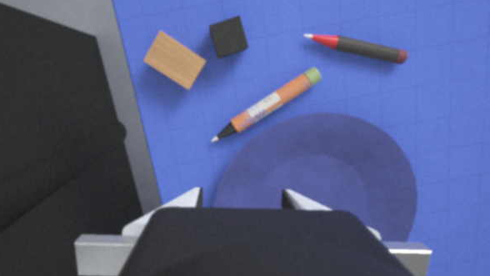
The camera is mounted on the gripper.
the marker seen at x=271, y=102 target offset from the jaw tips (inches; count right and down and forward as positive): (+1.8, -1.3, +8.0)
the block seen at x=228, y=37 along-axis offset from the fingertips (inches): 7.3
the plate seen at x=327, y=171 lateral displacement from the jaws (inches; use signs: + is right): +4.9
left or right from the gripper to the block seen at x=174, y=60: left
